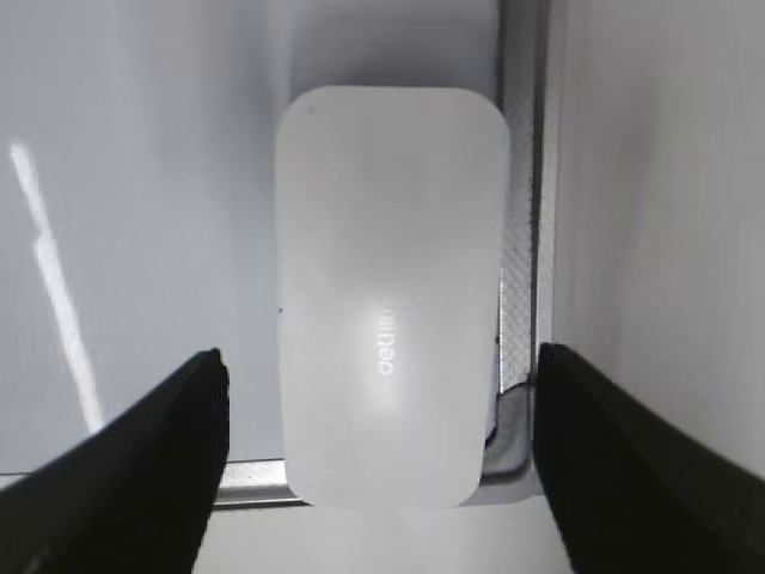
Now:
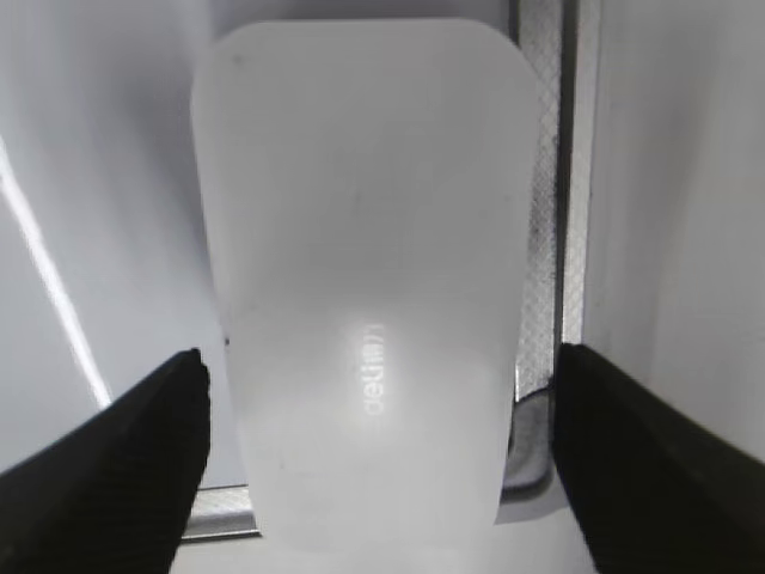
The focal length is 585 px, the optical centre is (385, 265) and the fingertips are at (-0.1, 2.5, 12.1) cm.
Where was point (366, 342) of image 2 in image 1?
[382, 315]
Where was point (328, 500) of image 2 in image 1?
[346, 453]
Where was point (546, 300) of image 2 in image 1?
[525, 306]
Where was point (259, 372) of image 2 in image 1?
[303, 338]
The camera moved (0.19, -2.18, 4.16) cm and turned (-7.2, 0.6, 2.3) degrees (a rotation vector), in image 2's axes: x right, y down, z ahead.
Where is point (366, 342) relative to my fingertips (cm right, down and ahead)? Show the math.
Match in image 1: (382, 315)
Lens distortion: small
Corrected for the turn = (382, 315) rotated by (7.2, -0.6, -2.3) degrees = (376, 242)
Disparity in y = 242 - 342 = -100 px
Pixels from centre = 242 - 265 = -23 px
Depth = (focal length * move down - pixels from centre * move ahead) / disparity = (585 * (-2.18) - (-23) * 4.16) / (-100) = (-1275.3 - (-95.68)) / (-100) = -1179.62 / (-100) = 11.8 cm
Right of the camera = (x - centre x) * depth / focal length = (366 - 385) * 11.8 / 585 = -0.4 cm
Down from the camera = (y - centre y) * depth / focal length = (342 - 265) * 11.8 / 585 = 1.6 cm
Offset = (right, down, depth) - fingertips = (-0.4, 1.6, 11.8) - (-0.1, 2.5, 12.1) = (-0.3, -0.9, -0.3) cm
Between the fingers? maybe
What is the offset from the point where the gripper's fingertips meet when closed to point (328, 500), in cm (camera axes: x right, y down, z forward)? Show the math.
Match in image 1: (346, 453)
Lens distortion: small
Corrected for the turn = (346, 453) rotated by (7.2, -0.6, -2.3) degrees = (347, 376)
Disparity in y = 376 - 500 = -124 px
Pixels from centre = 376 - 265 = 111 px
Depth = (focal length * move down - pixels from centre * move ahead) / disparity = (585 * (-2.18) - 111 * 4.16) / (-124) = (-1275.3 - 461.76) / (-124) = -1737.06 / (-124) = 14.0 cm
Right of the camera = (x - centre x) * depth / focal length = (328 - 385) * 14.0 / 585 = -1.4 cm
Down from the camera = (y - centre y) * depth / focal length = (500 - 265) * 14.0 / 585 = 5.6 cm
Offset = (right, down, depth) - fingertips = (-1.4, 5.6, 14.0) - (-0.1, 2.5, 12.1) = (-1.3, 3.1, 1.9) cm
Between the fingers? no
